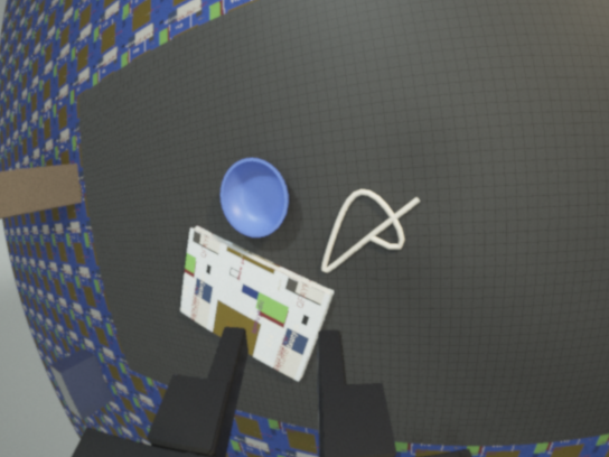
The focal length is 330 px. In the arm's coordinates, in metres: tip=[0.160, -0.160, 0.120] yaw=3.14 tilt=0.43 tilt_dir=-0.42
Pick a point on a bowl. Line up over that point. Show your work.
Bowl: at (254, 197)
Going straight down, the gripper lands at: (384, 229)
Offset right in the image ≈ -0.143 m
Offset up in the image ≈ 0.022 m
Image right, in the arm's axes = (cos(yaw), sin(yaw)) = (cos(3.14), sin(3.14)) = (-1.000, 0.002)
Image up, in the arm's axes = (-sin(yaw), cos(yaw)) = (-0.002, -1.000)
Move = offset right × image right + offset up × image up = -0.143 × (-1.000, 0.002) + 0.022 × (-0.002, -1.000) = (0.143, -0.022) m
New position = tip + move = (0.160, -0.160) + (0.143, -0.022) = (0.303, -0.182) m
Length of the move = √(0.143² + (-0.022)²) = 0.145 m
Lined up before the move (within 0.02 m)? 0.145 ≥ 0.02, so no
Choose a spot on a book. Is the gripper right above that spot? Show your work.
Book: at (253, 301)
Going straight down, the gripper lands at: (384, 229)
Offset right in the image ≈ -0.144 m
Offset up in the image ≈ -0.101 m
Image right, in the arm's axes = (cos(yaw), sin(yaw)) = (cos(3.14), sin(3.14)) = (-1.000, 0.002)
Image up, in the arm's axes = (-sin(yaw), cos(yaw)) = (-0.002, -1.000)
Move = offset right × image right + offset up × image up = -0.144 × (-1.000, 0.002) + (-0.101) × (-0.002, -1.000) = (0.144, 0.101) m
New position = tip + move = (0.160, -0.160) + (0.144, 0.101) = (0.304, -0.059) m
Length of the move = √(0.144² + 0.101²) = 0.176 m
Lined up (within 0.02 m)? 0.176 ≥ 0.02, so no
